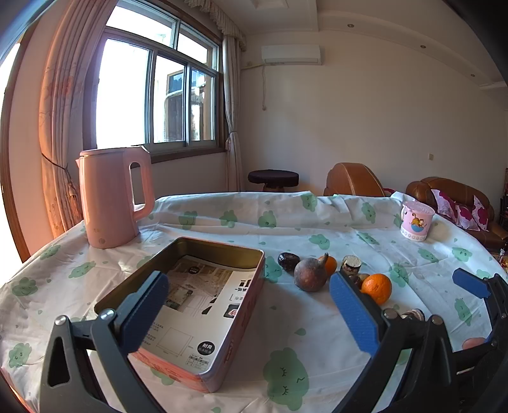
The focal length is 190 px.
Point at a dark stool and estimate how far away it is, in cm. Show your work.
Location: (274, 179)
Edges: (248, 180), (298, 180)
Size in pixels = 298 - 248 = 50 px
Real size: about 56.5 cm
Distance = focal length * real size / size in pixels = 190 * 56.5 / 50 = 214.7 cm
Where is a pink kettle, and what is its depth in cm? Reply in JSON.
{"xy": [110, 215], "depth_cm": 33.9}
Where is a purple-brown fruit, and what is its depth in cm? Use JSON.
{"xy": [311, 275], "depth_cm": 23.9}
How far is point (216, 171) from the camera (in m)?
2.200
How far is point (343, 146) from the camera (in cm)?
215.2
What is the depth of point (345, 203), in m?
0.473
